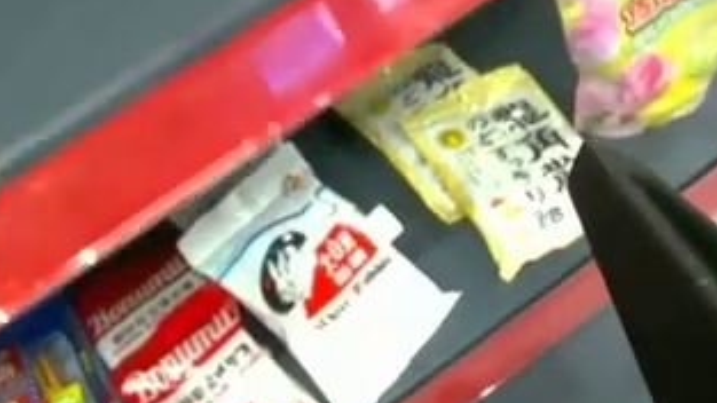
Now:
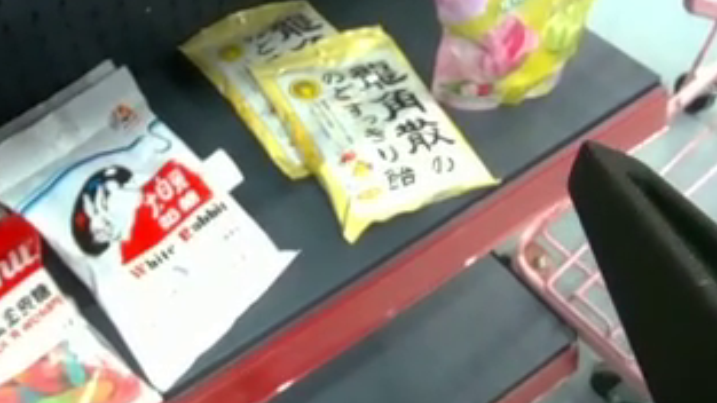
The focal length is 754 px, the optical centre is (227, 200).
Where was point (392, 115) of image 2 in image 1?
[537, 155]
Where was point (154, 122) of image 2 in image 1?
[320, 188]
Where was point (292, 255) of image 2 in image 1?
[455, 296]
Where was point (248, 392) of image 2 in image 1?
out of view
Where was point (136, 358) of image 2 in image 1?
[327, 398]
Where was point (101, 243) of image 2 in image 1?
[288, 302]
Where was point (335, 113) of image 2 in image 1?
[482, 159]
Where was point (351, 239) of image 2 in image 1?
[508, 278]
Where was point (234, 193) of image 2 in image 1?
[397, 244]
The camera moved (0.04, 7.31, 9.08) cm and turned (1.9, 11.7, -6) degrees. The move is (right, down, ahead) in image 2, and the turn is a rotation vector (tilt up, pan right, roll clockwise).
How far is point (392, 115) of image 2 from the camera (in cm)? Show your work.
In image 1: (537, 155)
Lens distortion: small
Without the rotation = (537, 155) rotated by (-1.9, -11.7, 6) degrees = (370, 205)
Shift in y = 205 - 115 = 90 px
Pixels from centre = 205 - 200 = 5 px
Depth = (focal length · move down - pixels from centre · move ahead) / shift = (754 · 7.31 - 5 · 9.08) / 90 = (5511.74 - 45.4) / 90 = 5466.34 / 90 = 60.7 cm
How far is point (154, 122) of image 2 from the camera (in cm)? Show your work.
In image 1: (320, 188)
Lens distortion: small
Without the rotation = (320, 188) rotated by (-1.9, -11.7, 6) degrees = (165, 215)
Shift in y = 215 - 122 = 93 px
Pixels from centre = 215 - 200 = 15 px
Depth = (focal length · move down - pixels from centre · move ahead) / shift = (754 · 7.31 - 15 · 9.08) / 93 = (5511.74 - 136.2) / 93 = 5375.54 / 93 = 57.8 cm
